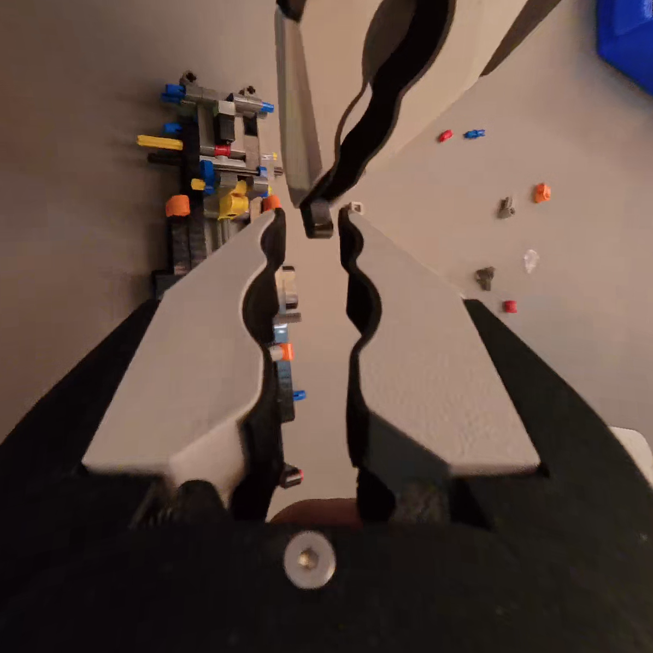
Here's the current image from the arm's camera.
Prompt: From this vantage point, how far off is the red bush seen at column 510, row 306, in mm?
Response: 315 mm

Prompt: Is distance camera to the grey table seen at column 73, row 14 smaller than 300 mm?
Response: yep

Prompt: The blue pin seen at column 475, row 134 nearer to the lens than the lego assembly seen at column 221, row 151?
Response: nope

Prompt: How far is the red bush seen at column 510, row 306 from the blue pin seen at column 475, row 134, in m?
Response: 0.126 m

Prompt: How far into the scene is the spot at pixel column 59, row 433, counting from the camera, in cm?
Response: 6.9 cm

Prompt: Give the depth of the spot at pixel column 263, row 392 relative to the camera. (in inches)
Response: 3.0 in

